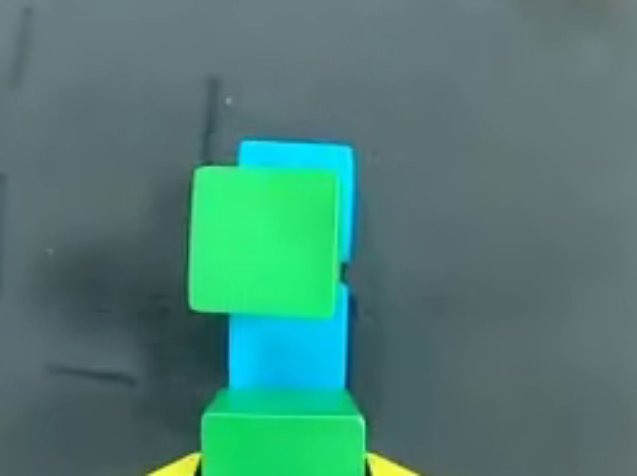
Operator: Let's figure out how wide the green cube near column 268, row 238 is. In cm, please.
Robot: 3.0 centimeters
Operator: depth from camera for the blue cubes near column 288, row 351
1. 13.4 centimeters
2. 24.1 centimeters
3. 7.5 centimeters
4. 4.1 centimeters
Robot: 1
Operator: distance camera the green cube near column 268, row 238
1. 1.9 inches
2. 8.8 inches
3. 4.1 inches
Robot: 3
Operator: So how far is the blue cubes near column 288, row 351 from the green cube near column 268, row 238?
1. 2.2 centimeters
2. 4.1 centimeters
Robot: 2
